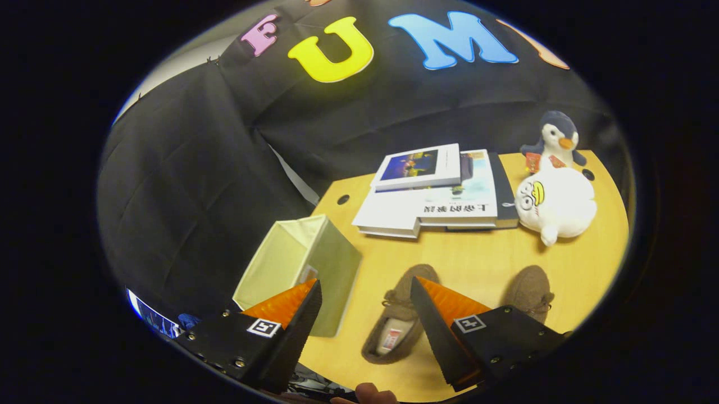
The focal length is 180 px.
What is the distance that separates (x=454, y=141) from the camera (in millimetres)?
556

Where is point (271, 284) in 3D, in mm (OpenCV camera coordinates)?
(-240, 219, 390)

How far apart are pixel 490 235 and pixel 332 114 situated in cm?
72.4

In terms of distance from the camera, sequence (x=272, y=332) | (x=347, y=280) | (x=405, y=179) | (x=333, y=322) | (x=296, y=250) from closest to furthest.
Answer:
(x=272, y=332)
(x=333, y=322)
(x=347, y=280)
(x=405, y=179)
(x=296, y=250)

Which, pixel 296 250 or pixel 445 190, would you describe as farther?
pixel 296 250

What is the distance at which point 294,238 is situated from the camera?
19.26 inches

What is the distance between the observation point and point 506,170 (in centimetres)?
39.9

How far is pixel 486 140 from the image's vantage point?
49.1cm

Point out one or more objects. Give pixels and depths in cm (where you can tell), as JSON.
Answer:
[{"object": "white plush toy", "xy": [556, 205]}, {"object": "penguin plush", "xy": [556, 140]}, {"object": "wooden table", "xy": [483, 264], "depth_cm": 28.1}, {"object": "pale green fabric storage box", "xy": [297, 269]}, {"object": "brown slipper-style shoe", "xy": [396, 317], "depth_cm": 27.5}]

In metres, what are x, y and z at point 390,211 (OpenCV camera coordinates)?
(0.057, 0.005, 0.414)

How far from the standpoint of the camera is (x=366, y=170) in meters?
0.824

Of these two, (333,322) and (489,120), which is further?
(489,120)

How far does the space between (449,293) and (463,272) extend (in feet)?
0.782

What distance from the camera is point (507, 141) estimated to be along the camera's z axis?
0.447 metres

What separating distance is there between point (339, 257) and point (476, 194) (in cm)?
31.5

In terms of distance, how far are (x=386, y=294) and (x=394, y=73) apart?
0.707 metres

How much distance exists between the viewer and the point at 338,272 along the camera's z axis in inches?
13.90

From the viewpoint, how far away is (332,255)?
34.7 centimetres
